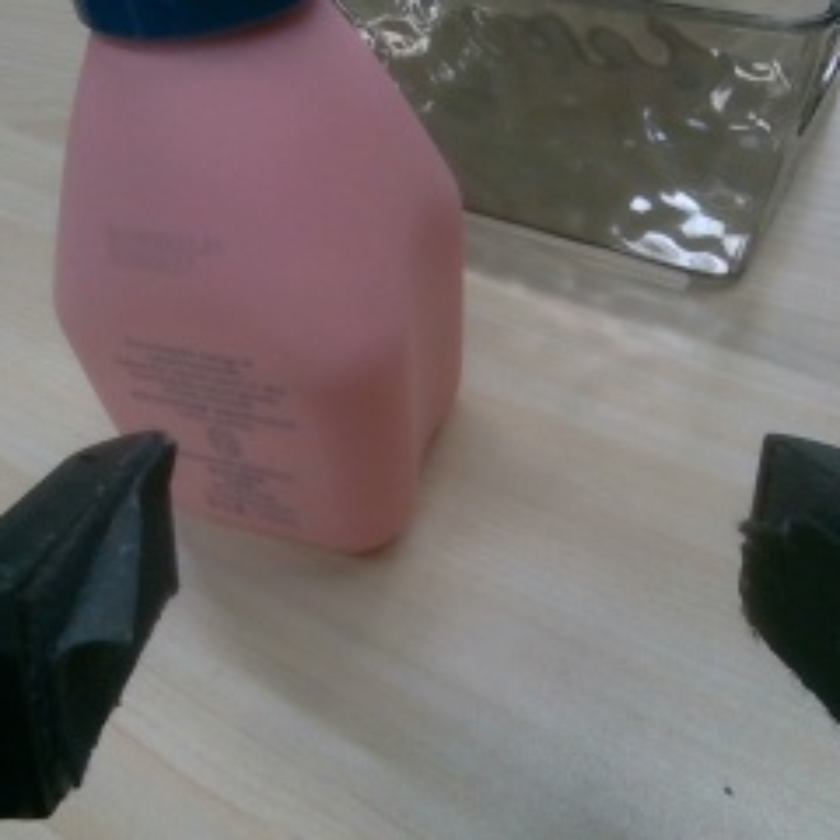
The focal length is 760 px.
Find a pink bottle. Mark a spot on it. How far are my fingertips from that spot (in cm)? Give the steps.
Where the fingertips would meet: pixel (447, 463), depth ~ 11.2 cm
Pink bottle: pixel (257, 288), depth ~ 12.0 cm
Forward = object depth - fingertip depth = 12.0 - 11.2 = 0.8 cm
Right of the fingertips ~ -2.9 cm
Down from the fingertips ~ -2.7 cm
Distance = sqrt(forward**2 + right**2 + down**2) = sqrt(0.8**2 + (-2.9)**2 + (-2.7)**2) = 4.0 cm
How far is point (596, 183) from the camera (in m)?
0.225
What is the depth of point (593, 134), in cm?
21.3
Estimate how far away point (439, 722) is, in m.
0.151
